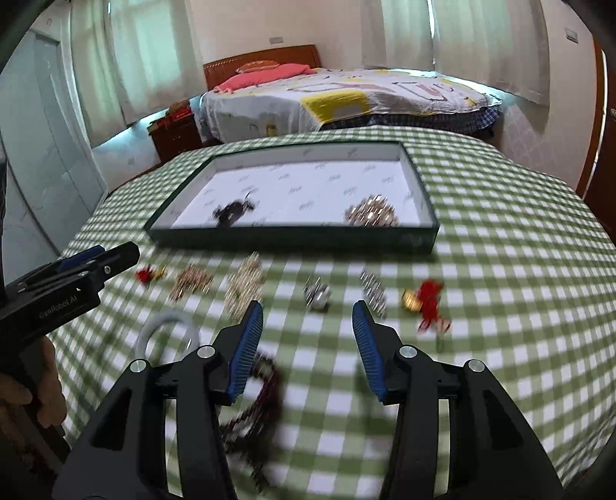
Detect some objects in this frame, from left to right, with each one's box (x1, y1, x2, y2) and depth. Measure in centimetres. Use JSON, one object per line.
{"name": "silver ring", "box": [135, 309, 200, 359], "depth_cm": 18.6}
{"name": "green jewelry tray", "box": [144, 141, 440, 254], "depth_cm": 30.4}
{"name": "wooden nightstand", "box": [149, 113, 204, 163], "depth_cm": 178.9}
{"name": "bed", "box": [200, 45, 500, 143], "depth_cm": 57.0}
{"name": "black hair clip", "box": [213, 192, 256, 227], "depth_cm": 27.3}
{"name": "brown beaded bracelet", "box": [220, 353, 282, 493], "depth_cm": 11.3}

